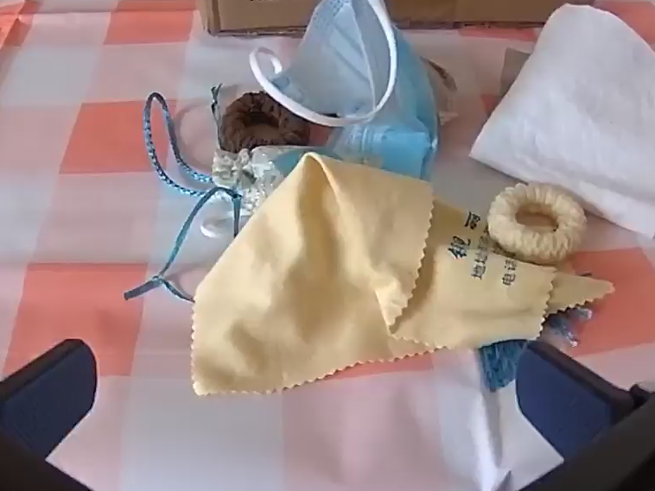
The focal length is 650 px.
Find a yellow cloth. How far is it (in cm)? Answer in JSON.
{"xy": [350, 267], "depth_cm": 24.8}
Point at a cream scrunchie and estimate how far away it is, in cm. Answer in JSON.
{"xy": [532, 242], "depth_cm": 25.2}
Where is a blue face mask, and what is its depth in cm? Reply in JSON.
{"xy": [355, 79], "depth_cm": 25.2}
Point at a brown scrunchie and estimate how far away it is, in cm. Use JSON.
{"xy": [254, 122], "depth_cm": 31.2}
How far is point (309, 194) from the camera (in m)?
0.243
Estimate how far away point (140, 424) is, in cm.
21.3
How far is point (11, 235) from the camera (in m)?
0.277
